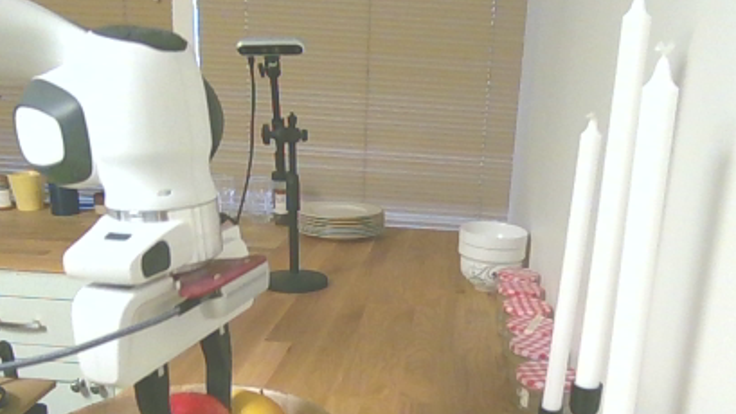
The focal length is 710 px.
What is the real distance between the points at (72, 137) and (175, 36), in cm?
10.9
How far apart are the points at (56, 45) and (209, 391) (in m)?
0.368
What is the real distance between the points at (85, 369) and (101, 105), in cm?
19.3
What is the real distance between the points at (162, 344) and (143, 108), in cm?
18.0
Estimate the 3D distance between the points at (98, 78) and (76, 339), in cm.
18.9
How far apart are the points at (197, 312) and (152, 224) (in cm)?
9.7
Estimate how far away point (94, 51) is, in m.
0.502
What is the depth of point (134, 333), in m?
0.529
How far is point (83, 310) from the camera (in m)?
0.509
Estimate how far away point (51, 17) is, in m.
0.680
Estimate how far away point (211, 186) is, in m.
0.559
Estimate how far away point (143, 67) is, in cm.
49.8
